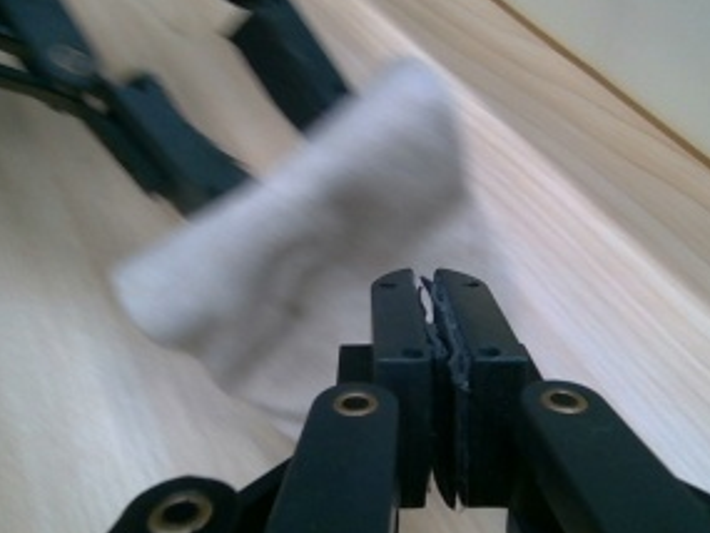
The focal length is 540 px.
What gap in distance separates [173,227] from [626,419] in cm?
14.4

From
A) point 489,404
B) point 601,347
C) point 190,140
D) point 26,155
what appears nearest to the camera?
point 489,404

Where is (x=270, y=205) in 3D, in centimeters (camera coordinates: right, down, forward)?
(-1.4, -1.0, 9.3)

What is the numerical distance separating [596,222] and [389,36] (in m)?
0.11

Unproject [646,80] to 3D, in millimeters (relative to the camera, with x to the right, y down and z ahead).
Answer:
(99, -63, 180)

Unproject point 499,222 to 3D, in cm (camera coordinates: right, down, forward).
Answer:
(4.6, -1.4, 16.9)

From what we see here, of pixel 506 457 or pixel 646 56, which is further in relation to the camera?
pixel 646 56

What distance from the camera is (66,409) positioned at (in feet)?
0.48

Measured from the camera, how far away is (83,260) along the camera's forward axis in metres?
0.17

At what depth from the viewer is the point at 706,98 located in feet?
0.53

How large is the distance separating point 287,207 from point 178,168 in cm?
3.2

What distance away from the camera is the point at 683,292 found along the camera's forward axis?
5.99 inches

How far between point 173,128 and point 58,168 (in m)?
0.10

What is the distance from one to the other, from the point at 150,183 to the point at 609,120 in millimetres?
154

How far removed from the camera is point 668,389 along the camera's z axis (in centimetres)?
13.8

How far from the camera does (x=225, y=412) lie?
14.3cm

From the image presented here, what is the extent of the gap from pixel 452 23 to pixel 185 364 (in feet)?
0.56

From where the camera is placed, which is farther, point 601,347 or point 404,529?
point 601,347

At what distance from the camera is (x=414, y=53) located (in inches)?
8.41

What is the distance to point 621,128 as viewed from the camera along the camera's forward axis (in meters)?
0.19

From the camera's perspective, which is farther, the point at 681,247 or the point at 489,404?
the point at 681,247

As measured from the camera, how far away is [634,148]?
181 mm

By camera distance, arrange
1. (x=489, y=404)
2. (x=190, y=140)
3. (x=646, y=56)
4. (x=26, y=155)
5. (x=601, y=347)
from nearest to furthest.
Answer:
(x=489, y=404), (x=190, y=140), (x=601, y=347), (x=646, y=56), (x=26, y=155)
